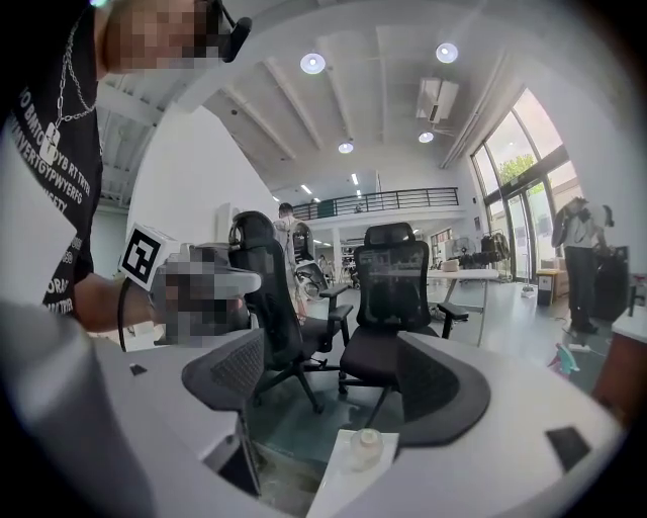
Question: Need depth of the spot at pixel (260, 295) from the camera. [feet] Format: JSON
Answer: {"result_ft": 2.4}

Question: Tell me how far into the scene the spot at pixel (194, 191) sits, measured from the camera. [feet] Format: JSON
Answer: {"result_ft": 5.5}

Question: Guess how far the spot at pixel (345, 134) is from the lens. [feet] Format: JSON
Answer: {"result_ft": 16.8}

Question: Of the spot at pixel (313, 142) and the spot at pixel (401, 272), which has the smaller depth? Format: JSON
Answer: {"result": "spot at pixel (401, 272)"}

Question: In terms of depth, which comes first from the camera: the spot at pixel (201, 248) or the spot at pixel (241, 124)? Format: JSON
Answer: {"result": "spot at pixel (201, 248)"}

